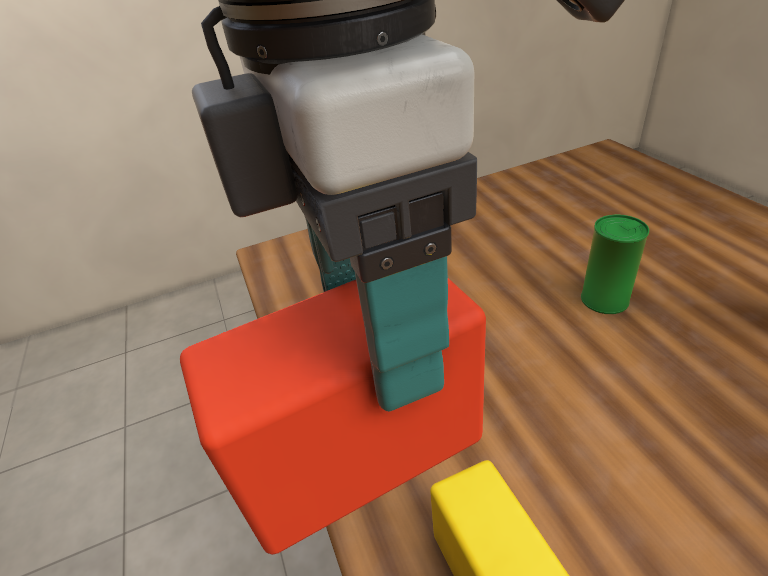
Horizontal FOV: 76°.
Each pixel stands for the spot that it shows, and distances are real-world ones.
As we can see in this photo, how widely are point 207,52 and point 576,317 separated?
152.4 cm

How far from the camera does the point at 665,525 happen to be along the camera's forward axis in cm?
44.8

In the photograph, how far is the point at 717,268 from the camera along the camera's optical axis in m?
0.720

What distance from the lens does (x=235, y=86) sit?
15.0 centimetres

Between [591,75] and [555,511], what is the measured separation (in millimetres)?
2326

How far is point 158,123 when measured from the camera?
168.6 cm

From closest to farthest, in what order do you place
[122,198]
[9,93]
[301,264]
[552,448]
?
[552,448] → [301,264] → [9,93] → [122,198]

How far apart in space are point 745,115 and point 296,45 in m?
2.612

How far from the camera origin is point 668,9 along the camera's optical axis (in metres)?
2.252

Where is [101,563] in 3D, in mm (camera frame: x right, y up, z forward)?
(-690, -672, 1193)

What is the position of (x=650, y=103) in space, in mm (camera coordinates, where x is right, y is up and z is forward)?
(1368, 947, 2510)

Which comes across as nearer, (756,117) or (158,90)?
(158,90)

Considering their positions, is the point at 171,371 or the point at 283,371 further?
the point at 171,371

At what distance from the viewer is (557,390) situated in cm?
57.8

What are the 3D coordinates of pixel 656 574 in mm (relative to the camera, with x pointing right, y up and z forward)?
(233, -245, 418)

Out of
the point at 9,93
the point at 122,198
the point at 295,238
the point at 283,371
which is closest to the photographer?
the point at 283,371

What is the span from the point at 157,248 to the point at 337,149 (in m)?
2.011

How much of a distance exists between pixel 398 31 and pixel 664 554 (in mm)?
490

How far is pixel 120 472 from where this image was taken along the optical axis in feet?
4.558

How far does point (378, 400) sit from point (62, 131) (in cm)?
182.3

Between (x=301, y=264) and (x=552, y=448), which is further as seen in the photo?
(x=301, y=264)

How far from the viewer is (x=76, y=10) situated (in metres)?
1.439

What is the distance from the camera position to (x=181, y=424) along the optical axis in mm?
1501
